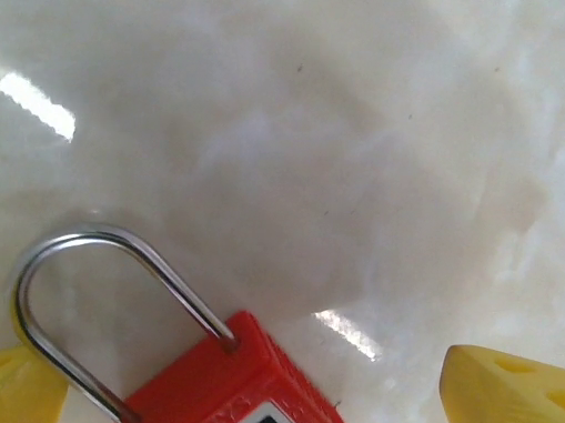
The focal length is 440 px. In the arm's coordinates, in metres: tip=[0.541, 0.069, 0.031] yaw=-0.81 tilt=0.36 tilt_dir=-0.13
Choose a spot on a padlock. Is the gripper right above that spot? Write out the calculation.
Padlock: pixel (231, 406)
Spot straight below the gripper: (253, 365)
Gap right in the picture ≈ -0.008 m
Gap up in the picture ≈ -0.002 m
Picture right, in the arm's axes = (cos(yaw), sin(yaw)) = (cos(-0.81), sin(-0.81)) = (0.689, -0.724)
Picture up, in the arm's axes = (-sin(yaw), cos(yaw)) = (0.724, 0.689)
Move = gap right · picture right + gap up · picture up = -0.008 · (0.689, -0.724) + (-0.002) · (0.724, 0.689) = (-0.007, 0.004) m
Target = tip + move = (0.541, 0.069) + (-0.007, 0.004) = (0.534, 0.073) m
Distance to move = √((-0.007)² + 0.004²) = 0.008 m
Lined up (within 0.02 m)? 0.008 < 0.02, so yes
